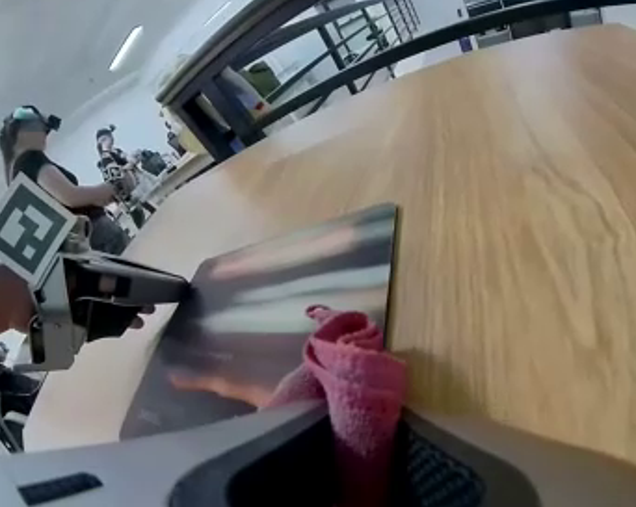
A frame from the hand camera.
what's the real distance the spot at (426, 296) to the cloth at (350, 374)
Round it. 7 cm
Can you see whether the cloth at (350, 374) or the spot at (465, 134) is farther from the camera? The spot at (465, 134)
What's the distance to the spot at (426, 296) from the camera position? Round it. 13 cm
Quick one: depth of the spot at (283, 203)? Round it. 31 cm
